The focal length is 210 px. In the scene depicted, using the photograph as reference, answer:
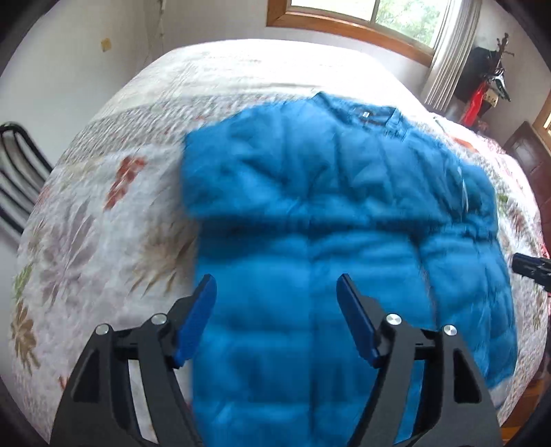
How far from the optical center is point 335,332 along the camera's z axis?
5.91 inches

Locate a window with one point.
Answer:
(378, 17)

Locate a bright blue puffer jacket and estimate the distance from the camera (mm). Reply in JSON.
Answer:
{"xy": [310, 213], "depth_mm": 197}

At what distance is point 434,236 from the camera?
201mm

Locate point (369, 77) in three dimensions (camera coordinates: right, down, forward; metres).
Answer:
(0.290, -0.472, 0.498)

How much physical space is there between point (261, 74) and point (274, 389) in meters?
0.577

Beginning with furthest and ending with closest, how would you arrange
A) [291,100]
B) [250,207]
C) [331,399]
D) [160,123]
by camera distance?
1. [291,100]
2. [160,123]
3. [250,207]
4. [331,399]

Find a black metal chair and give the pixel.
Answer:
[17, 171]

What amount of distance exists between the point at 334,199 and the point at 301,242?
0.187 feet

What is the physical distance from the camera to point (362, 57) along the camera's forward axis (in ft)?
2.089

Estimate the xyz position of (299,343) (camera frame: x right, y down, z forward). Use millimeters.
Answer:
(17, 89, 145)

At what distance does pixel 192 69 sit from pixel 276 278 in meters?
0.613

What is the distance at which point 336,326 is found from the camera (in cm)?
15.2

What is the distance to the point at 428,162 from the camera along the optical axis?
227 mm

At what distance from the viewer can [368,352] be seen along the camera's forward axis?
64 millimetres

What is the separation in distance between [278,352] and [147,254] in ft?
0.525

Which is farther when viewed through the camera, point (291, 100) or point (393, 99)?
point (393, 99)

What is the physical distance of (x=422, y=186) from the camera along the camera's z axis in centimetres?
21.4

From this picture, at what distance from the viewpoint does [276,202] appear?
0.640ft

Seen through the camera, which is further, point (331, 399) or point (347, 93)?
point (347, 93)
